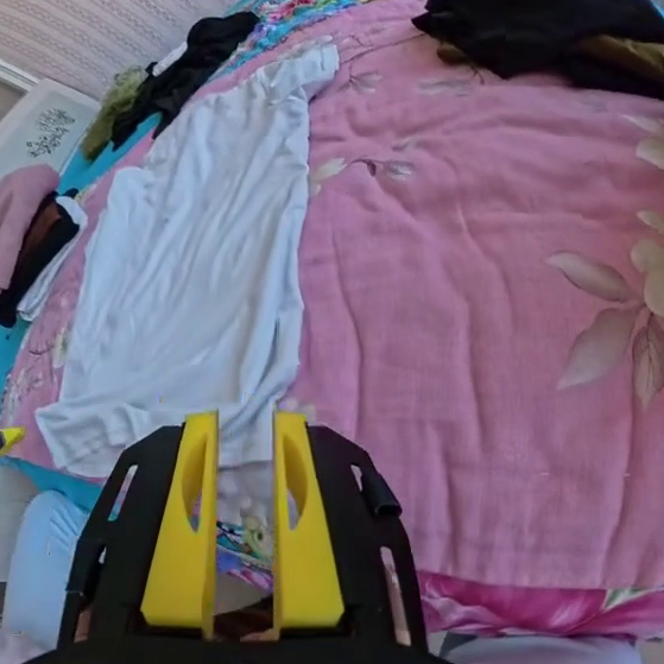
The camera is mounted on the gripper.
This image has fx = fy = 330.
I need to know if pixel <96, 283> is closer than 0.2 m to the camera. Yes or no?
no
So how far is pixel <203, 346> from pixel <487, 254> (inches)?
about 7.9 in
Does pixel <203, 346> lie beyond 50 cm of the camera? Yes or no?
no
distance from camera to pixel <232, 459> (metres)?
about 0.189 m
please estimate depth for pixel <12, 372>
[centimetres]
about 47.9 cm
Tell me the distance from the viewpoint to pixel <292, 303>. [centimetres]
about 21.7 cm
